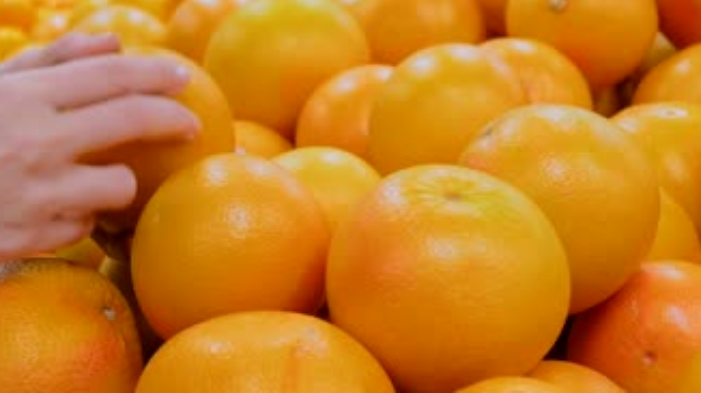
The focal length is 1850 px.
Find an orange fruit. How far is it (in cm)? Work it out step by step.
Pixel: (577, 187)
Opposite edges: (514, 110), (639, 263)
Size in the image = √((639 - 514)² + (263 - 110)²) = 198 px
Physical size ≈ 10.0 cm
Depth = focal length × physical size / size in the image = 1850 × 10.0 / 198 = 93.4 cm
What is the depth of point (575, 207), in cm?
93.1
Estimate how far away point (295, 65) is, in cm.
118.2
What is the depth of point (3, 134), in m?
0.91
